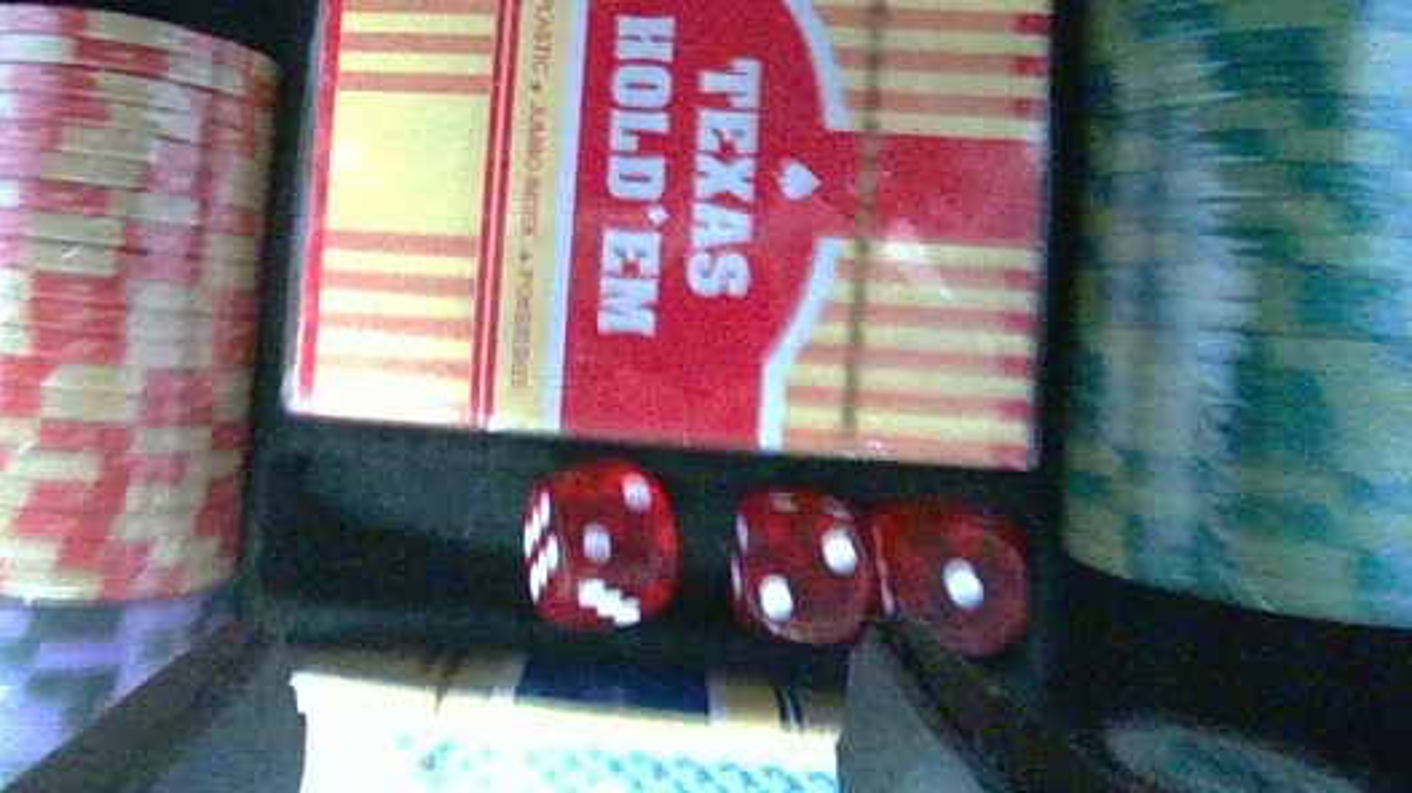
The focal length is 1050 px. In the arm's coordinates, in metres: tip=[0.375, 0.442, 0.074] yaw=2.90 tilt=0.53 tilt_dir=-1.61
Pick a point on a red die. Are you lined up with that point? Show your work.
Red die: pixel (598, 521)
Where the gripper would land: (603, 590)
Gap right in the picture ~ -0.001 m
Gap up in the picture ~ 0.008 m
Picture right, in the arm's axes = (cos(yaw), sin(yaw)) = (cos(2.90), sin(2.90)) = (-0.971, 0.239)
Picture up, in the arm's axes = (-sin(yaw), cos(yaw)) = (-0.239, -0.971)
Move = gap right * picture right + gap up * picture up = -0.001 * (-0.971, 0.239) + 0.008 * (-0.239, -0.971) = (-0.001, -0.008) m
Goal = tip + move = (0.375, 0.442) + (-0.001, -0.008) = (0.374, 0.434) m
Length of the move = sqrt((-0.001)**2 + (-0.008)**2) = 0.008 m
Lined up (within 0.02 m)? 0.008 < 0.02, so yes
